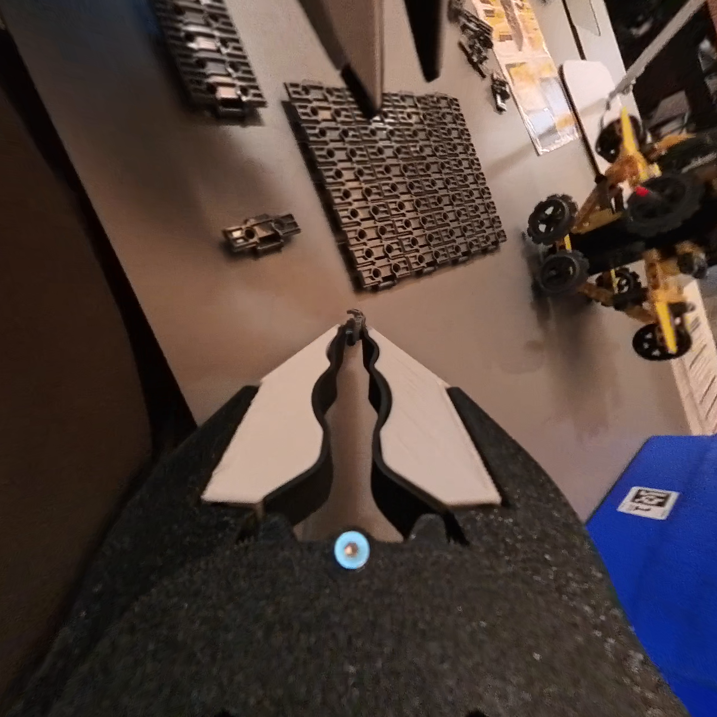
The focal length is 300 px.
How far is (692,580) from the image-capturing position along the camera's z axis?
0.18 m

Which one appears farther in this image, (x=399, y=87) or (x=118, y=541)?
(x=399, y=87)

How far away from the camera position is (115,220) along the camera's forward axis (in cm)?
12.4

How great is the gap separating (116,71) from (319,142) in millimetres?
92

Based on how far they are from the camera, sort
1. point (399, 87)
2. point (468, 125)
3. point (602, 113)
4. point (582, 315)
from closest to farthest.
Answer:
point (399, 87)
point (468, 125)
point (582, 315)
point (602, 113)

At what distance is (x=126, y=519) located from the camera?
61mm

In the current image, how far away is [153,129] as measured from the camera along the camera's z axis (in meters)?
0.14

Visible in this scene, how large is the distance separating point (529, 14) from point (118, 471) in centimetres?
56.3

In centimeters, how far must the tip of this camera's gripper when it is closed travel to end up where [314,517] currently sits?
9.5

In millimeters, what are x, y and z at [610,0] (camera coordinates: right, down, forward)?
(1161, -1652, 1389)

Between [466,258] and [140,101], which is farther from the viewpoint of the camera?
[466,258]

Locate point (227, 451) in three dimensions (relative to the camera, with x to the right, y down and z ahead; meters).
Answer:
(-0.032, 0.023, 0.074)

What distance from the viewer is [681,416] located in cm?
40.7

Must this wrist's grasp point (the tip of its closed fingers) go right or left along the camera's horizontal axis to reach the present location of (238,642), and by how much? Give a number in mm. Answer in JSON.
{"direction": "left", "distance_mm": 17}

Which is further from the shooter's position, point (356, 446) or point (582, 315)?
point (582, 315)

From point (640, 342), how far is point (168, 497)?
331 mm

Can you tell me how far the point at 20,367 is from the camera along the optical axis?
0.295 feet

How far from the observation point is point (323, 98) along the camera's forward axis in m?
0.18

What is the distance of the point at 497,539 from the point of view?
0.188ft

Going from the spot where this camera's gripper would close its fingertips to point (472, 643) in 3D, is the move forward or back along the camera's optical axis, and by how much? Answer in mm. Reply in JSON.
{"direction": "back", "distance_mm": 111}

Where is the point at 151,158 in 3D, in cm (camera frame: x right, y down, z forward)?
(-9.2, -8.9, 13.4)

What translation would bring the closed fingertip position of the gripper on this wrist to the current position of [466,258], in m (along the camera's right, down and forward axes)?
(0.081, -0.061, 0.074)

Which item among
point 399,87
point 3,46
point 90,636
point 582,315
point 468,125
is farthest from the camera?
point 582,315

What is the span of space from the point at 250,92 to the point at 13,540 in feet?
0.66

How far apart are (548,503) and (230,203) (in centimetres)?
17.1

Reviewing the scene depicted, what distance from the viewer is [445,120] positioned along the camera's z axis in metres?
0.23

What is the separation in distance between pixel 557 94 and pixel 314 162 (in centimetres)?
36.7
